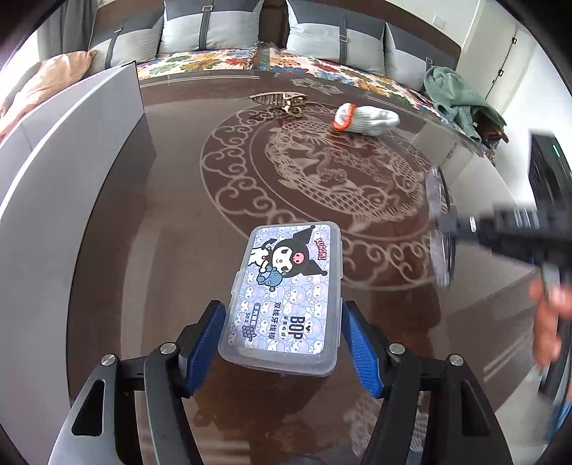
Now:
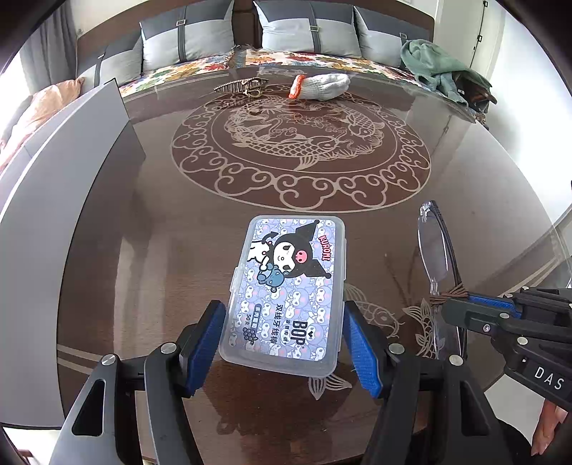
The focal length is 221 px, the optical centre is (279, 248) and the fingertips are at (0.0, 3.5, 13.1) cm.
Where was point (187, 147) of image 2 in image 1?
[222, 172]
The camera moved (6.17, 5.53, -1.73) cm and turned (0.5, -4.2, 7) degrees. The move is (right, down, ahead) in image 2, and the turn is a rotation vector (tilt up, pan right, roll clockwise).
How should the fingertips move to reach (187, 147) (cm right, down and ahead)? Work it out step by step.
In image 1: (222, 172)
Lens distortion: too large to triangulate
Depth by eye ≈ 23.4 cm
Right of the camera ≈ -11.4 cm
Down from the camera ≈ -12.5 cm
Offset = (right, down, depth) - fingertips = (-11.4, -12.5, 23.4) - (0.0, 3.5, 13.1) = (-11.4, -16.0, 10.3) cm
Would the fingertips close on that exact spot? no
